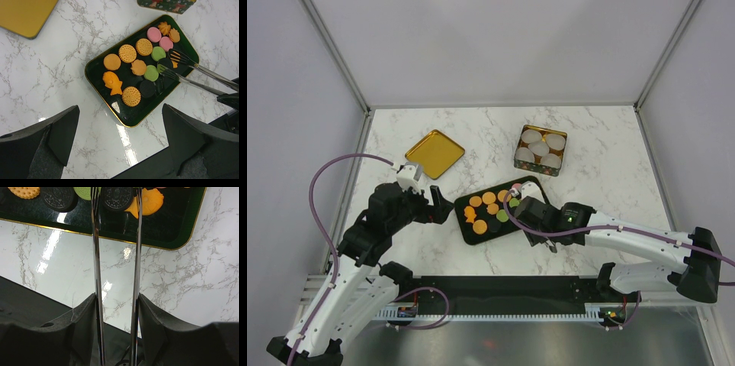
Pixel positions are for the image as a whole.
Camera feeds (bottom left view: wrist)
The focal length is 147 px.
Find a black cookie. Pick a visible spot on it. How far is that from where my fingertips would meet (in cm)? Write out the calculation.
Where the fingertips would meet: pixel (116, 297), depth ≈ 14.9 cm
Black cookie: pixel (117, 197), depth ≈ 19.9 cm
Forward = object depth - fingertip depth = 19.9 - 14.9 = 5.0 cm
Right of the fingertips ≈ 0.1 cm
Down from the fingertips ≈ -13.0 cm
Total distance = sqrt(forward^2 + right^2 + down^2) = sqrt(5.0^2 + 0.1^2 + (-13.0)^2) = 13.9 cm
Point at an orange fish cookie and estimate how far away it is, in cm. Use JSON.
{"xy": [150, 203], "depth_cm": 20.7}
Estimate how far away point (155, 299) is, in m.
0.278
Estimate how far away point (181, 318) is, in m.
0.295
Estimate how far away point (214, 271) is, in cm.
26.9
